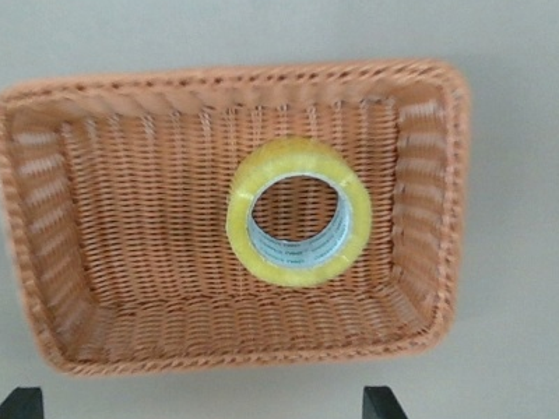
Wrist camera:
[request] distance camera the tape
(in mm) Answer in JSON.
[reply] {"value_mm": 432}
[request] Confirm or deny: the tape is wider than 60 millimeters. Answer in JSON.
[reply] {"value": true}
